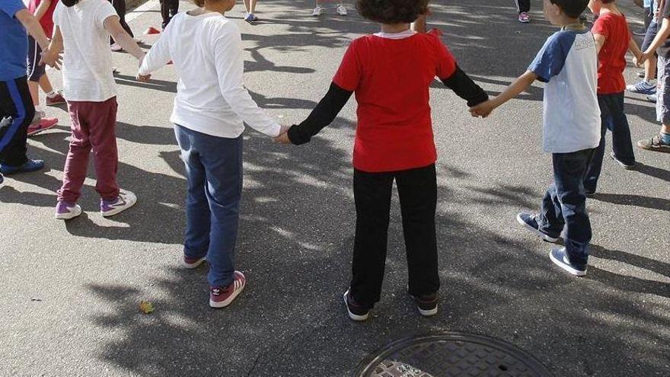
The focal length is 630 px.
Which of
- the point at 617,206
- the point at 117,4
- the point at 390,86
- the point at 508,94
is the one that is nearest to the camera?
the point at 390,86

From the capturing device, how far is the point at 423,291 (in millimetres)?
3312

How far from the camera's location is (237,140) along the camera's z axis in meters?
3.30

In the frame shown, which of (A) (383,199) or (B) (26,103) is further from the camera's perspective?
(B) (26,103)

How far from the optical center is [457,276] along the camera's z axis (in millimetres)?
3701

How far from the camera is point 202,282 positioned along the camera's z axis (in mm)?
3693

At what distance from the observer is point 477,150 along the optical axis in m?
5.49

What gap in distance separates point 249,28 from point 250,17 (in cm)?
41

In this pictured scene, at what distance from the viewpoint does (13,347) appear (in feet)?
10.4

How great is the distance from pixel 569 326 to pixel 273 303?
1.56 metres

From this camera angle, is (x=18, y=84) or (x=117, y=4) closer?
(x=18, y=84)

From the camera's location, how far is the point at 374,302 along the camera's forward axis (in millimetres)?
3318

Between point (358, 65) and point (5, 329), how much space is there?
2282mm

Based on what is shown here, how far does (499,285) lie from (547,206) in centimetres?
74

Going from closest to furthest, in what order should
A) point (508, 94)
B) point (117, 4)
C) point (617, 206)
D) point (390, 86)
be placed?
1. point (390, 86)
2. point (508, 94)
3. point (617, 206)
4. point (117, 4)

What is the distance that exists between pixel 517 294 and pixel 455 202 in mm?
1156

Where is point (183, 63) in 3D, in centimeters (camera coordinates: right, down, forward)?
(-75, -62, 315)

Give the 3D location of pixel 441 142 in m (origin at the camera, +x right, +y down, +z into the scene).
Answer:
(0.95, -0.41, 5.66)

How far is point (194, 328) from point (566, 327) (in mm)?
1920

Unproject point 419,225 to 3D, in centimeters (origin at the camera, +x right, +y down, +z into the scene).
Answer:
(42, 19, 318)

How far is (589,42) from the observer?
338 centimetres

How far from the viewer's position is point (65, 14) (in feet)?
13.4
